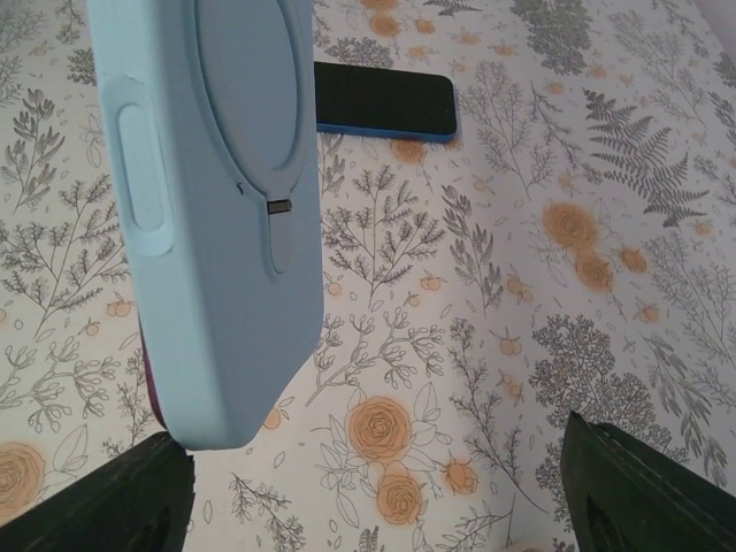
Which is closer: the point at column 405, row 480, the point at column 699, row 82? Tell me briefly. The point at column 405, row 480 is nearer the lens.
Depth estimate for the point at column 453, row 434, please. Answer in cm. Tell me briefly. It's roughly 30.3 cm from the lens.
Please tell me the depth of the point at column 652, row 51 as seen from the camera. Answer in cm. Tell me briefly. Roughly 50.5 cm.
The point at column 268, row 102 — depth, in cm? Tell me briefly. 11.1 cm or so.
